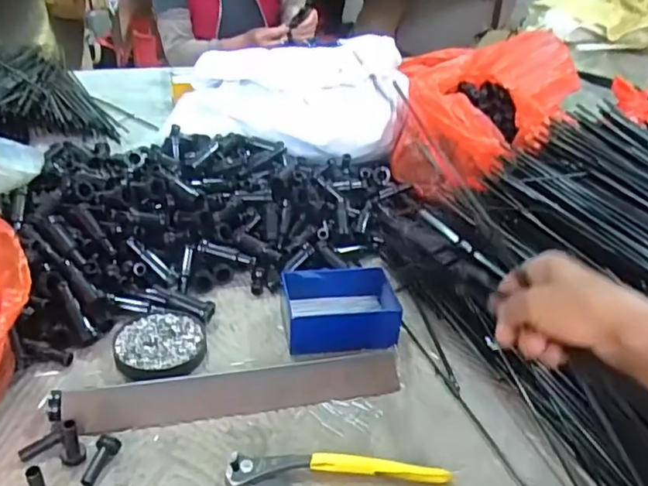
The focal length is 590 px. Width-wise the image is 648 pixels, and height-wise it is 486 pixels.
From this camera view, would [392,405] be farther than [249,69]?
No

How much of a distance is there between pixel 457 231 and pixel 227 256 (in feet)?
0.844

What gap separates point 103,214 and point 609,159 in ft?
1.823

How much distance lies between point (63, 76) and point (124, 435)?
103.1cm

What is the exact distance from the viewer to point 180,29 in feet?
5.723

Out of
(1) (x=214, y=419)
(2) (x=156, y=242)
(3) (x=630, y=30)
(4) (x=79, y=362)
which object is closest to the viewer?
(1) (x=214, y=419)

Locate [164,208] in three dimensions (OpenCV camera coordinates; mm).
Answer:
(-187, -40, 682)

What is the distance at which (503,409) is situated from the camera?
1.706ft

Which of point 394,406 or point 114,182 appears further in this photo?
point 114,182

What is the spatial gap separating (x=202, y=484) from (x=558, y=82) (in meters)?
0.774

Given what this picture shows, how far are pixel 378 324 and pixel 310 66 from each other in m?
0.453

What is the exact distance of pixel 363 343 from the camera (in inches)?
22.90

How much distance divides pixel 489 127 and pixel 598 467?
0.457 m

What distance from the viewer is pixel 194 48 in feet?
5.756

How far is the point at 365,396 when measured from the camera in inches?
20.72

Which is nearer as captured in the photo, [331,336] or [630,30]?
[331,336]

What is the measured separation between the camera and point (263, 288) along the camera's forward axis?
0.653 metres

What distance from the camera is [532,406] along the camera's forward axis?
51.8cm

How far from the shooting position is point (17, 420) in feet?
1.573

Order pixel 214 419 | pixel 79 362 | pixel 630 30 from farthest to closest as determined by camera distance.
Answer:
pixel 630 30, pixel 79 362, pixel 214 419

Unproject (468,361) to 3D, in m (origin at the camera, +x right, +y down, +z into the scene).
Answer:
(0.138, 0.114, 0.566)

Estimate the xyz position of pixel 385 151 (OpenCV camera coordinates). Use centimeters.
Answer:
(9.6, -14.5, 93.3)

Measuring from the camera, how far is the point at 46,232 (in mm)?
613
